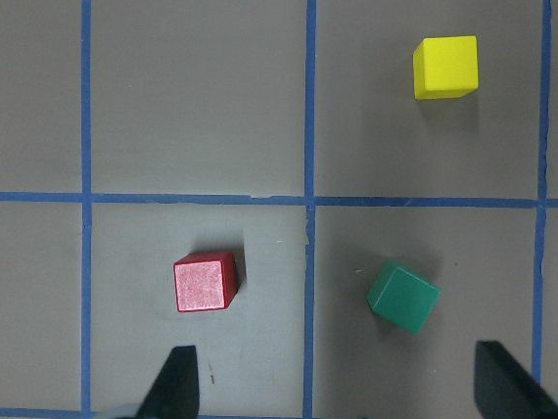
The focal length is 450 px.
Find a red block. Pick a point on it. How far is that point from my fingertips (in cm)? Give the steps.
Where the fingertips would meet: pixel (332, 353), depth ≈ 16.0 cm
Red block: pixel (207, 281), depth ≈ 43.1 cm
Ahead = object depth − fingertip depth = 43.1 − 16.0 = 27.1 cm
Right of the fingertips ≈ -9.8 cm
Down from the fingertips ≈ 2.9 cm
Distance = √(ahead² + right² + down²) = √(27.1² + (-9.8)² + 2.9²) = 29.0 cm
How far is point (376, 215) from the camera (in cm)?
47.9
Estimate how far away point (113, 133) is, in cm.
48.6
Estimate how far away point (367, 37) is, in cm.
47.6
